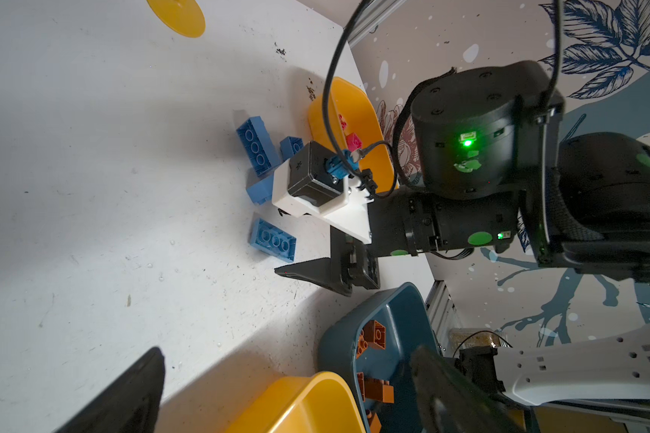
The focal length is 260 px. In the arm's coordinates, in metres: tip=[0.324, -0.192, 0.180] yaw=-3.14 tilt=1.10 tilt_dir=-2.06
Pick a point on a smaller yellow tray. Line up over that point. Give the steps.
Smaller yellow tray: at (306, 410)
Spot straight below the gripper: (144, 350)
Gap right in the picture ≈ 0.181 m
Gap up in the picture ≈ -0.061 m
Picture right, in the arm's axes = (cos(yaw), sin(yaw)) = (cos(-3.14), sin(-3.14)) = (-1.000, -0.002)
Picture up, in the arm's axes = (-sin(yaw), cos(yaw)) = (0.002, -1.000)
Move = gap right × picture right + gap up × picture up = 0.181 × (-1.000, -0.002) + (-0.061) × (0.002, -1.000) = (-0.181, 0.061) m
New position = tip + move = (0.324, -0.192) + (-0.181, 0.061) = (0.143, -0.131) m
Length of the move = √((-0.181)² + 0.061²) = 0.191 m
Lined up before moving (within 0.02 m)? 0.191 ≥ 0.02, so no
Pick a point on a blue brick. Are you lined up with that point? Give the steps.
Blue brick: at (271, 240)
Spot straight below the gripper: (144, 350)
Gap right in the picture ≈ 0.114 m
Gap up in the picture ≈ 0.109 m
Picture right, in the arm's axes = (cos(yaw), sin(yaw)) = (cos(-3.14), sin(-3.14)) = (-1.000, -0.002)
Picture up, in the arm's axes = (-sin(yaw), cos(yaw)) = (0.002, -1.000)
Move = gap right × picture right + gap up × picture up = 0.114 × (-1.000, -0.002) + 0.109 × (0.002, -1.000) = (-0.114, -0.109) m
New position = tip + move = (0.324, -0.192) + (-0.114, -0.109) = (0.210, -0.301) m
Length of the move = √((-0.114)² + (-0.109)²) = 0.158 m
Lined up (within 0.02 m)? 0.158 ≥ 0.02, so no
